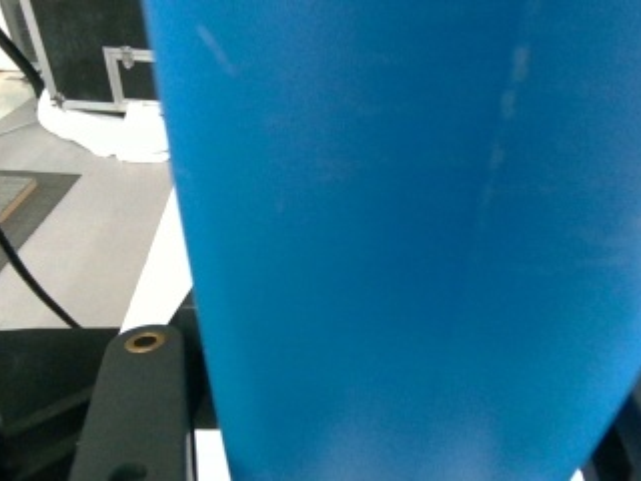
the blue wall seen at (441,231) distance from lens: 1.8 inches
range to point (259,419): 2.6 inches
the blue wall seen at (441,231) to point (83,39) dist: 88.0 inches
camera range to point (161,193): 66.3 inches
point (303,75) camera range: 1.6 inches
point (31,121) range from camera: 83.1 inches
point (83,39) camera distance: 72.5 inches
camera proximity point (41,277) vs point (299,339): point (299,339)
